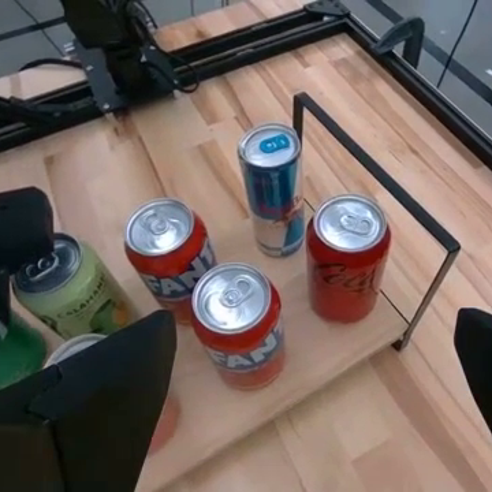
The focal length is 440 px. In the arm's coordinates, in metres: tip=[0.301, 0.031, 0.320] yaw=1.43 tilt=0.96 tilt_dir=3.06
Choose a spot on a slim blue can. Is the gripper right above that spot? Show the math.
Slim blue can: pixel (269, 148)
Going straight down, the gripper lands at: (321, 485)
Offset right in the image ≈ -0.033 m
Offset up in the image ≈ 0.231 m
Image right, in the arm's axes = (cos(yaw), sin(yaw)) = (cos(1.43), sin(1.43)) = (0.140, 0.990)
Image up, in the arm's axes = (-sin(yaw), cos(yaw)) = (-0.990, 0.140)
Move = offset right × image right + offset up × image up = -0.033 × (0.140, 0.990) + 0.231 × (-0.990, 0.140) = (-0.233, 0.000) m
Target = tip + move = (0.301, 0.031) + (-0.233, 0.000) = (0.068, 0.031) m
Length of the move = √((-0.233)² + 0.000²) = 0.233 m
Lined up (within 0.02 m)? 0.233 ≥ 0.02, so no
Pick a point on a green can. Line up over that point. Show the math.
Green can: pixel (66, 286)
Going straight down, the gripper lands at: (321, 485)
Offset right in the image ≈ -0.182 m
Offset up in the image ≈ 0.113 m
Image right, in the arm's axes = (cos(yaw), sin(yaw)) = (cos(1.43), sin(1.43)) = (0.140, 0.990)
Image up, in the arm's axes = (-sin(yaw), cos(yaw)) = (-0.990, 0.140)
Move = offset right × image right + offset up × image up = -0.182 × (0.140, 0.990) + 0.113 × (-0.990, 0.140) = (-0.137, -0.164) m
Target = tip + move = (0.301, 0.031) + (-0.137, -0.164) = (0.164, -0.133) m
Length of the move = √((-0.137)² + (-0.164)²) = 0.214 m
Lined up already (within 0.02 m)? 0.214 ≥ 0.02, so no
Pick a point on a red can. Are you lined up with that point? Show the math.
Red can: pixel (347, 230)
Going straight down, the gripper lands at: (321, 485)
Offset right in the image ≈ 0.027 m
Offset up in the image ≈ 0.153 m
Image right, in the arm's axes = (cos(yaw), sin(yaw)) = (cos(1.43), sin(1.43)) = (0.140, 0.990)
Image up, in the arm's axes = (-sin(yaw), cos(yaw)) = (-0.990, 0.140)
Move = offset right × image right + offset up × image up = 0.027 × (0.140, 0.990) + 0.153 × (-0.990, 0.140) = (-0.148, 0.048) m
Target = tip + move = (0.301, 0.031) + (-0.148, 0.048) = (0.153, 0.079) m
Length of the move = √((-0.148)² + 0.048²) = 0.156 m
Lined up (within 0.02 m)? 0.156 ≥ 0.02, so no
